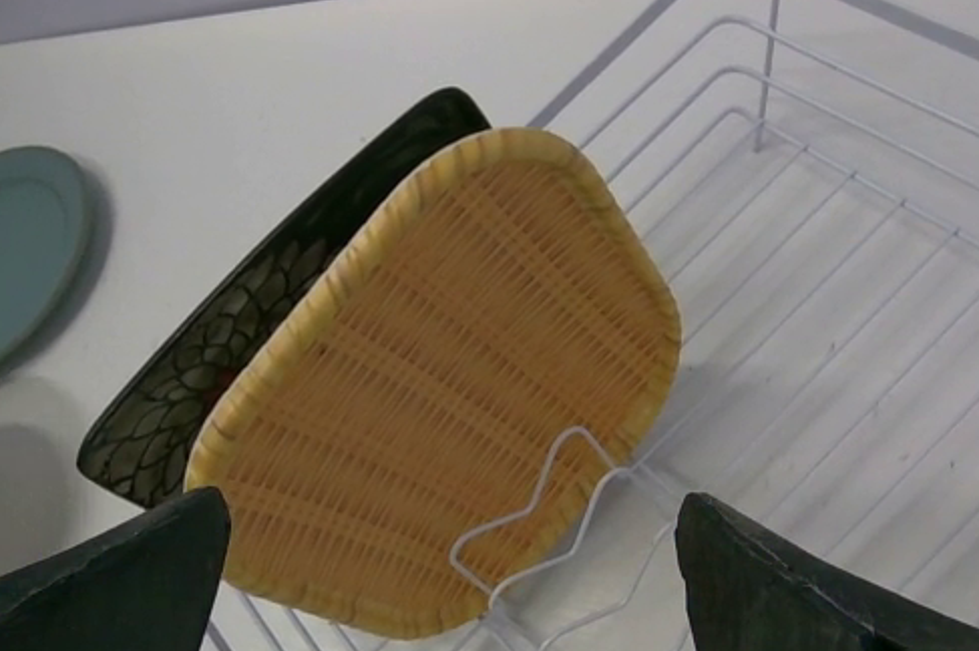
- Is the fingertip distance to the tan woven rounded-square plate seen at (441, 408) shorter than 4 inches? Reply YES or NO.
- NO
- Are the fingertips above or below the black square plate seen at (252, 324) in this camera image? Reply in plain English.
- In the camera image, the fingertips are below the black square plate seen at (252, 324).
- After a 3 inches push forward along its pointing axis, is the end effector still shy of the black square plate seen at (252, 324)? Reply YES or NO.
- YES
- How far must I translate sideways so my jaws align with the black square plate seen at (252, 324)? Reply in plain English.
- The sideways correction needed to align the end effector with the black square plate seen at (252, 324) is 2.8 inches left.
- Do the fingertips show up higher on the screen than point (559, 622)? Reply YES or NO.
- YES.
